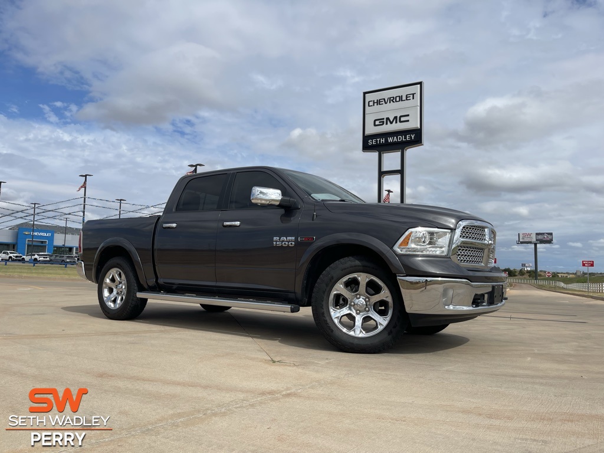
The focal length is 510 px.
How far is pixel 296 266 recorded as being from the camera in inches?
209

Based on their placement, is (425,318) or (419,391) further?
(425,318)

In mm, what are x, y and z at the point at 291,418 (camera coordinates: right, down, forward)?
(-60, 1052, 2797)

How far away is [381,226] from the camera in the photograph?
4.87m

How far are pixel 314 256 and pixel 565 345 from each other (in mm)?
3060

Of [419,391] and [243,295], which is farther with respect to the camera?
[243,295]

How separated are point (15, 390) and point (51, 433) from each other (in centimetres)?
91

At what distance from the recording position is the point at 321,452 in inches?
91.5

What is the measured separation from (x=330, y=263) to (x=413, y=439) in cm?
296

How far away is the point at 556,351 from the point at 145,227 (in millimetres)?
5157

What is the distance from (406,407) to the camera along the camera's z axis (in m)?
3.05

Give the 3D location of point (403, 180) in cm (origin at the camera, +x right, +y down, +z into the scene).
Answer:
(410, -184, 2058)

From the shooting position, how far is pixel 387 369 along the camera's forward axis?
13.6ft

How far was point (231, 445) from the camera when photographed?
239 cm

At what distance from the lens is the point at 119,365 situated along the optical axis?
13.1 ft

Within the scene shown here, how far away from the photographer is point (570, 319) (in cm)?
970

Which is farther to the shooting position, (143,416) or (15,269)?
(15,269)

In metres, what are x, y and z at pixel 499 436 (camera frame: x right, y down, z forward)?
(1.00, 1.06, 2.58)

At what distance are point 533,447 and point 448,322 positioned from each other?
2626mm

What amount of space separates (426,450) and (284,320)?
5.43 metres

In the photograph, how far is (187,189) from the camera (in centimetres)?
687

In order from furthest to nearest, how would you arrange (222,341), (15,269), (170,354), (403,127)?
1. (15,269)
2. (403,127)
3. (222,341)
4. (170,354)

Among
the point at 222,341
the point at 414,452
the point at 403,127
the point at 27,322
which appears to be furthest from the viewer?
the point at 403,127
